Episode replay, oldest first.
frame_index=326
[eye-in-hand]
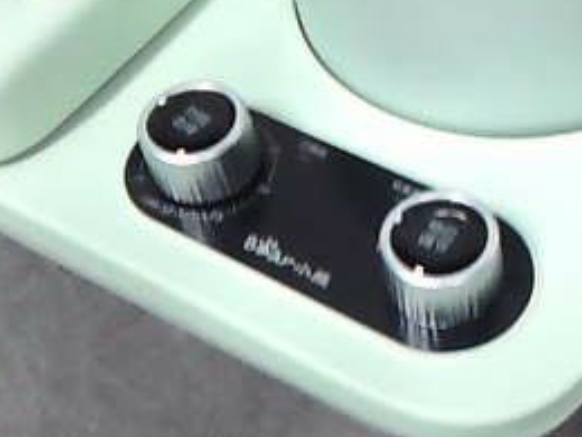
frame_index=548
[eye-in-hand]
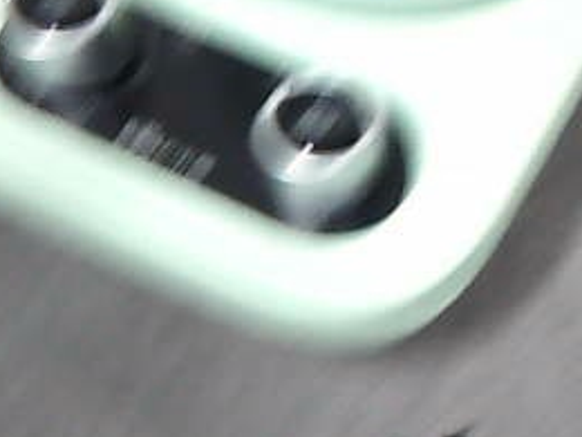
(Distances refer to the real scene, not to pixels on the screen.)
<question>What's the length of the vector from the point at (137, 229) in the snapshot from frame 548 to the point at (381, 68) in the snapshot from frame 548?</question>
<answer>Around 3.4 inches.</answer>
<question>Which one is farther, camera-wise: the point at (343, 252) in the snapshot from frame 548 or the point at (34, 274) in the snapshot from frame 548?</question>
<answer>The point at (34, 274) in the snapshot from frame 548.</answer>
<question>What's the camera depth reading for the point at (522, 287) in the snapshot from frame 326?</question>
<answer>Around 10.9 inches.</answer>
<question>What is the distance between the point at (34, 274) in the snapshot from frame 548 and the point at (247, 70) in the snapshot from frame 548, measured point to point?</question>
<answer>Around 4.0 inches.</answer>
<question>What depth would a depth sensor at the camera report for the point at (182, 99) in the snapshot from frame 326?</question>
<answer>Around 12.2 inches.</answer>
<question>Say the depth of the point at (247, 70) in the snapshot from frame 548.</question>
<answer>Around 12.0 inches.</answer>
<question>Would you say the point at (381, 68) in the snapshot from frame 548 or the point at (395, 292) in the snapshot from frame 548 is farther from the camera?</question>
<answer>The point at (381, 68) in the snapshot from frame 548.</answer>
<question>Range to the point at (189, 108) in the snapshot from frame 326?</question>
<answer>Around 12.1 inches.</answer>
